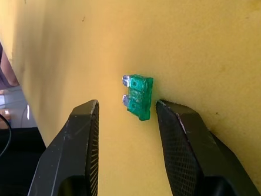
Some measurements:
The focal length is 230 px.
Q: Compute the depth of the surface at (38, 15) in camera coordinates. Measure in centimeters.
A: around 22cm
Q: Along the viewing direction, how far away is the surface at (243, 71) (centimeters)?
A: around 7cm
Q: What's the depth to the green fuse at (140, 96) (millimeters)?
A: around 101mm
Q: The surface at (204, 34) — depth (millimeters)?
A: around 77mm
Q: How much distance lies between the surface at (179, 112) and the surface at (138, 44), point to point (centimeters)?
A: around 4cm
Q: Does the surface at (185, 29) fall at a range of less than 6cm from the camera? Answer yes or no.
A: no
